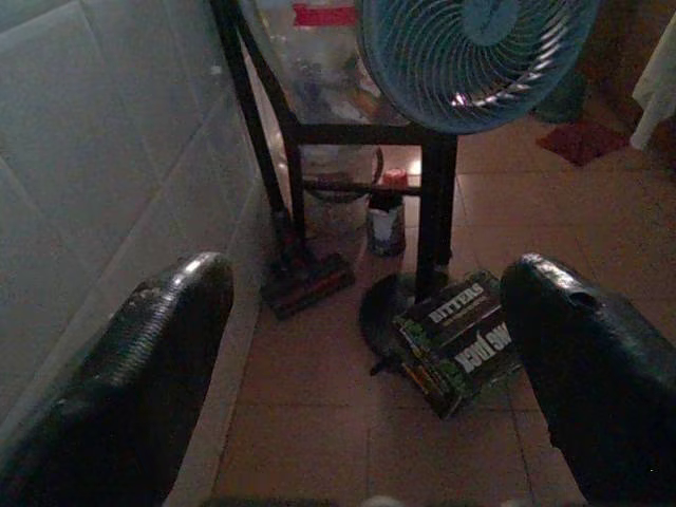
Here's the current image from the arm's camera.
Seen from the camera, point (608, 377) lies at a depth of 64 mm.
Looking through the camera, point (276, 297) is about 936 mm away.
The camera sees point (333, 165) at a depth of 948 mm.
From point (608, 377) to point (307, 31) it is 711 mm.
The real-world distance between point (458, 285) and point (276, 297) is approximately 386 mm.
